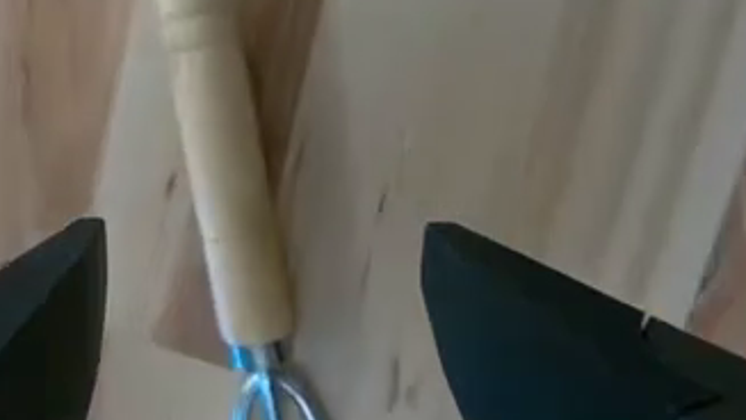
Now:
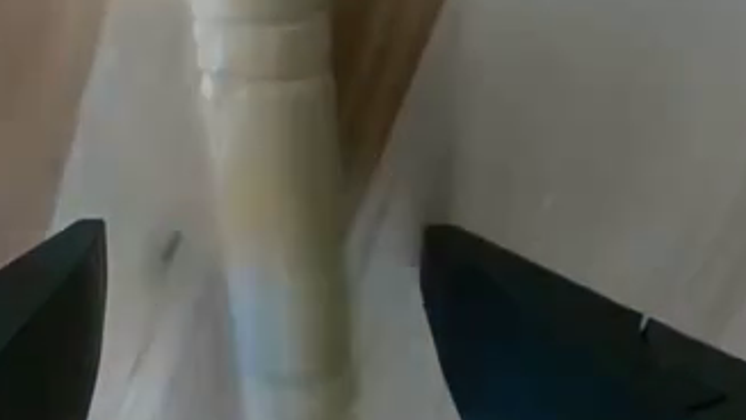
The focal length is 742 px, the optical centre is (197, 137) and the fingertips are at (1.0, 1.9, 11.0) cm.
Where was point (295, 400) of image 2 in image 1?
[243, 276]
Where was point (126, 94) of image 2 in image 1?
[139, 88]
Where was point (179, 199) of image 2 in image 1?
[170, 152]
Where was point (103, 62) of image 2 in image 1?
[126, 69]
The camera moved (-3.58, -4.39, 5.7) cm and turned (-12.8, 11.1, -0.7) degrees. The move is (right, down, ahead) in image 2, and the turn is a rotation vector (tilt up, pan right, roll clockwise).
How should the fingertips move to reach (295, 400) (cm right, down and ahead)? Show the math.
Match in image 1: (243, 276)
Lens distortion: small
Corrected for the turn = (243, 276) rotated by (12.8, -11.1, 0.7) degrees = (98, 108)
Shift in y = 108 - 400 = -292 px
Pixels from centre = 108 - 137 = -29 px
Depth = (focal length · move down - pixels from centre · move ahead) / shift = (742 · (-4.39) - (-29) · 5.7) / (-292) = (-3257.38 - (-165.3)) / (-292) = -3092.08 / (-292) = 10.6 cm
Right of the camera = (x - centre x) · depth / focal length = (295 - 197) · 10.6 / 742 = 1.4 cm
Down from the camera = (y - centre y) · depth / focal length = (400 - 137) · 10.6 / 742 = 3.8 cm
Offset = (right, down, depth) - fingertips = (1.4, 3.8, 10.6) - (1.0, 1.9, 11.0) = (0.4, 1.9, -0.4) cm
Between the fingers? maybe
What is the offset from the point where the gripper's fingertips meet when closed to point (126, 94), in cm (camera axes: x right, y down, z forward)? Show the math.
Match in image 1: (139, 88)
Lens distortion: small
Corrected for the turn = (139, 88) rotated by (12.8, -11.1, 0.7) degrees = (-14, -91)
Shift in y = -91 - 94 = -185 px
Pixels from centre = -91 - 137 = -228 px
Depth = (focal length · move down - pixels from centre · move ahead) / shift = (742 · (-4.39) - (-228) · 5.7) / (-185) = (-3257.38 - (-1299.6)) / (-185) = -1957.78 / (-185) = 10.6 cm
Right of the camera = (x - centre x) · depth / focal length = (126 - 197) · 10.6 / 742 = -1.0 cm
Down from the camera = (y - centre y) · depth / focal length = (94 - 137) · 10.6 / 742 = -0.6 cm
Offset = (right, down, depth) - fingertips = (-1.0, -0.6, 10.6) - (1.0, 1.9, 11.0) = (-2.0, -2.5, -0.4) cm
Between the fingers? no
